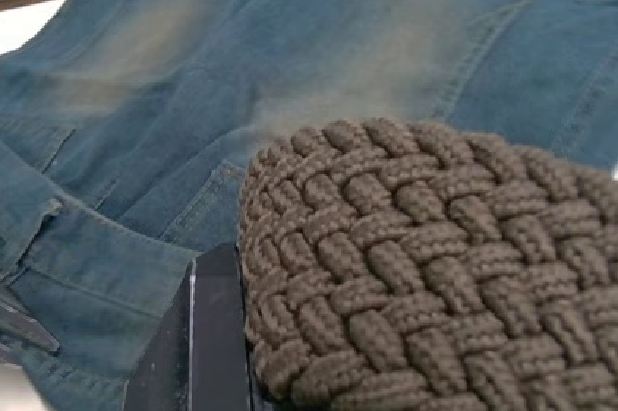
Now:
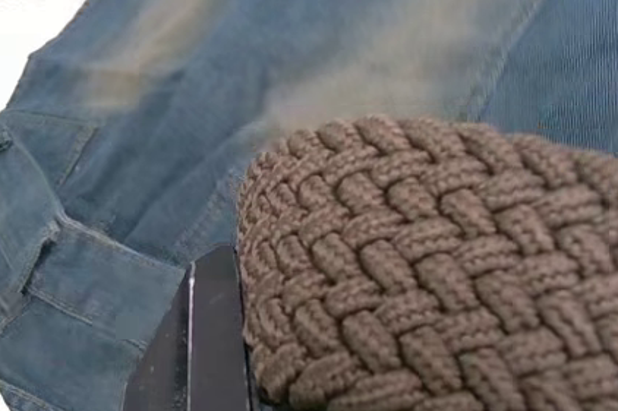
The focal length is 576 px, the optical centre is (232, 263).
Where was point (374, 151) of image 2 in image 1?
on the gripper
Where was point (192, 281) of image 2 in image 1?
on the gripper
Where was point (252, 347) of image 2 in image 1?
on the gripper
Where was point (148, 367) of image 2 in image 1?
on the gripper
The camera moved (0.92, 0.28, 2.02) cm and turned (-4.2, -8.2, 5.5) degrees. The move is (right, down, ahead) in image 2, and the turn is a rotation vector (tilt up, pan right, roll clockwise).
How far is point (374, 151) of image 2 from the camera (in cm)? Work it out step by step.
Match in image 1: it moves with the camera, so can't triangulate
Estimated depth ≈ 6.8 cm
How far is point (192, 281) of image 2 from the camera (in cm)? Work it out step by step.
Match in image 1: it moves with the camera, so can't triangulate
Estimated depth ≈ 8.2 cm
